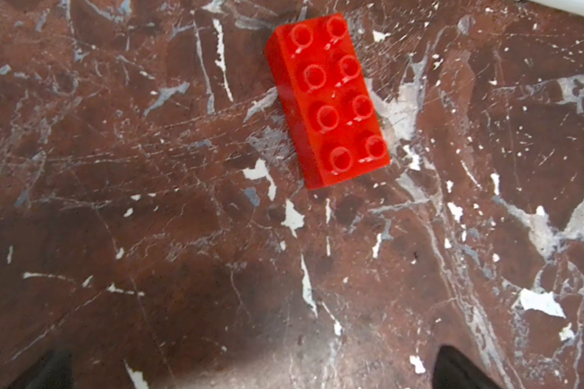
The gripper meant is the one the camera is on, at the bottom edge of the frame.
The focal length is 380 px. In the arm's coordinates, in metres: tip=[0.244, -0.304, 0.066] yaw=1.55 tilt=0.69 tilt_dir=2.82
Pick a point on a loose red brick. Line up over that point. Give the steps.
Loose red brick: at (327, 100)
Where the gripper would land: (213, 322)
Offset right in the image ≈ 0.042 m
Offset up in the image ≈ 0.081 m
Image right, in the arm's axes = (cos(yaw), sin(yaw)) = (cos(1.55), sin(1.55)) = (0.021, 1.000)
Image up, in the arm's axes = (-sin(yaw), cos(yaw)) = (-1.000, 0.021)
Move = offset right · image right + offset up · image up = 0.042 · (0.021, 1.000) + 0.081 · (-1.000, 0.021) = (-0.080, 0.044) m
Goal = tip + move = (0.244, -0.304) + (-0.080, 0.044) = (0.164, -0.260) m
Distance to move = √((-0.080)² + 0.044²) = 0.091 m
Lined up to begin with (within 0.02 m)? 0.091 ≥ 0.02, so no
